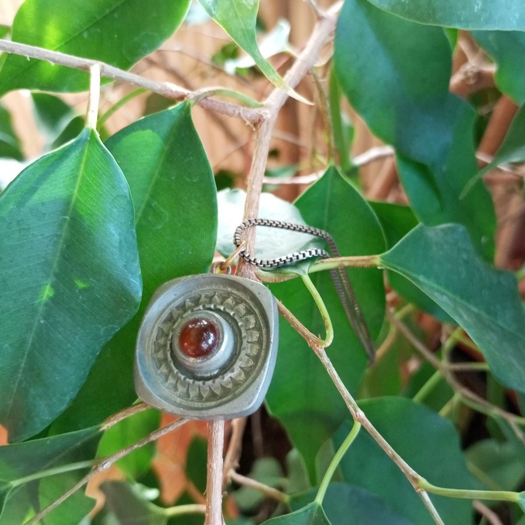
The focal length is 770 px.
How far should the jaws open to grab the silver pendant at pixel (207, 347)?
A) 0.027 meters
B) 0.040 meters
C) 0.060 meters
A)
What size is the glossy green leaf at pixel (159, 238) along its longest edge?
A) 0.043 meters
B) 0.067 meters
B)
